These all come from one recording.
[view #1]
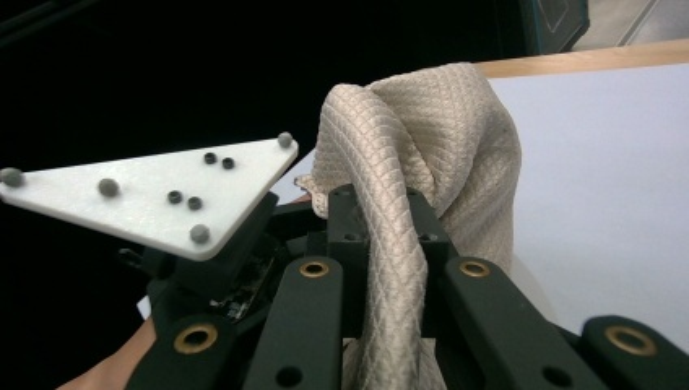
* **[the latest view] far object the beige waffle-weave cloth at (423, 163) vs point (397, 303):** The beige waffle-weave cloth at (423, 163)
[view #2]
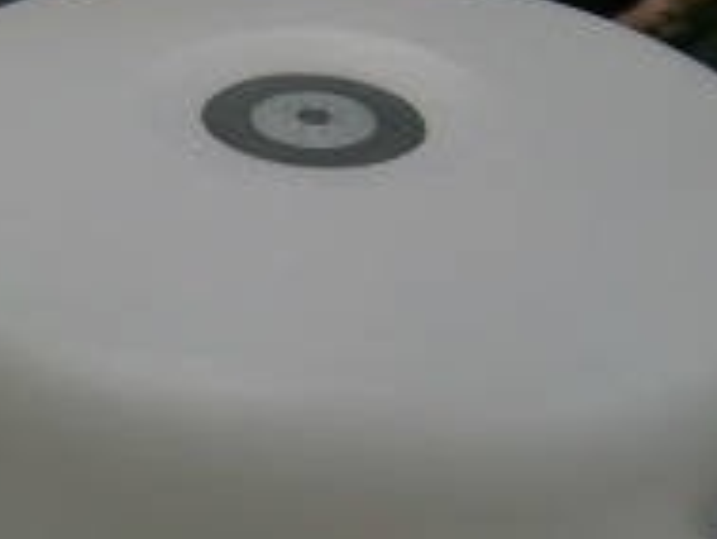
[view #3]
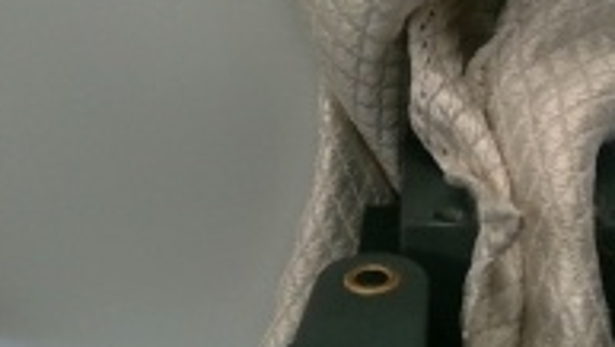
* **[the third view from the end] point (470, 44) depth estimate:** 1311 millimeters
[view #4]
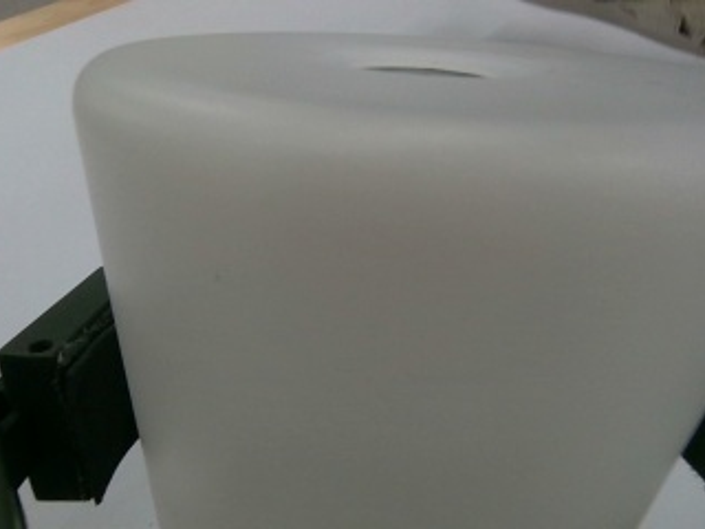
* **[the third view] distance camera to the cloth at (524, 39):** 82 millimeters
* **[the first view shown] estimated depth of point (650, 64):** 378 millimeters
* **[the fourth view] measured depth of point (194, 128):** 47 millimeters
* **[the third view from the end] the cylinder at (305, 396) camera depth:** 49 millimeters
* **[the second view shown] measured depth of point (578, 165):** 72 millimeters
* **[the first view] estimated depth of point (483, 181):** 123 millimeters
